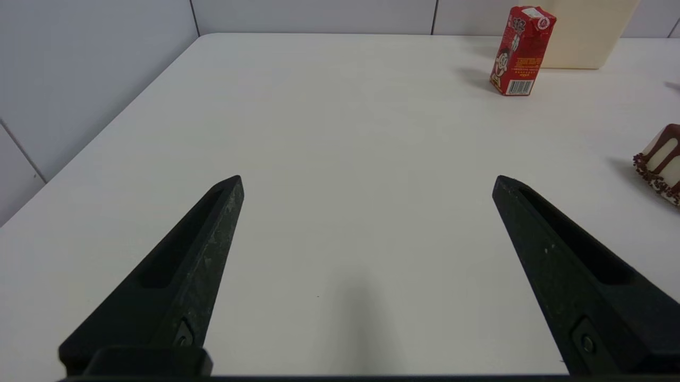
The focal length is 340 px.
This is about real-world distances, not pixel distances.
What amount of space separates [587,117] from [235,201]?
400mm

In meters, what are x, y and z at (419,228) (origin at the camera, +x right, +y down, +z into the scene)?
(0.057, 0.025, 0.242)

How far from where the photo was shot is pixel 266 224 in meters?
0.245

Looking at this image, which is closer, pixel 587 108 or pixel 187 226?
pixel 187 226

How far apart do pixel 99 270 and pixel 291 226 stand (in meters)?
0.125

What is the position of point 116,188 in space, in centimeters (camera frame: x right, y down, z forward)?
(-18.1, -0.4, 27.6)

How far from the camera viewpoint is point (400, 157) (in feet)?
1.008

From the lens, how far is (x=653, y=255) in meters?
0.225

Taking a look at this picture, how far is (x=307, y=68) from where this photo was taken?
0.460 meters

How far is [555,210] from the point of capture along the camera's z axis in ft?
0.322

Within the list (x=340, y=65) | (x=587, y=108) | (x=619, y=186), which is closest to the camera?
(x=619, y=186)

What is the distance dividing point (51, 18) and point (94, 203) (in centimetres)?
17.2

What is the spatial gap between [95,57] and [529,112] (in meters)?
0.462

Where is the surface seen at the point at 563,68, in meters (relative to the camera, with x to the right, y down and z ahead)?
(0.308, -0.171, 0.465)

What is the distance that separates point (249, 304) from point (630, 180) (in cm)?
31.7

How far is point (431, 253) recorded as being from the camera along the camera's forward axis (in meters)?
0.226

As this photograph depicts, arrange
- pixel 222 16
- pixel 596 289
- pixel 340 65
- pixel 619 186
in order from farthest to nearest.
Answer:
pixel 222 16 → pixel 340 65 → pixel 619 186 → pixel 596 289

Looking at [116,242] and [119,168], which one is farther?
[119,168]

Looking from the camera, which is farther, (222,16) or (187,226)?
(222,16)

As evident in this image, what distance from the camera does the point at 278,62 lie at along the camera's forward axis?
1.575 ft

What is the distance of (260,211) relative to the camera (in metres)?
0.255

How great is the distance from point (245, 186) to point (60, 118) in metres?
0.189

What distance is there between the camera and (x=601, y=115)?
0.366 metres
